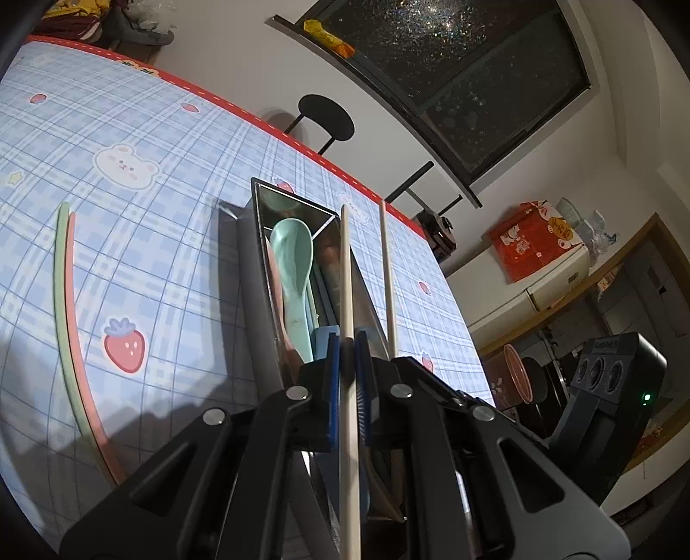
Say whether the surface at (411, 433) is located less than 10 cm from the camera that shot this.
yep
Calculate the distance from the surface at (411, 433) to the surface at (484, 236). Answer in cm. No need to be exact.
204
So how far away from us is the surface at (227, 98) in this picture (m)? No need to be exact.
0.84
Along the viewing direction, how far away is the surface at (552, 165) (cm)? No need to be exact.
132
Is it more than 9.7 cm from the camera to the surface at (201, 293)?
yep
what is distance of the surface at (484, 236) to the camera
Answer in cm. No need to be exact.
179
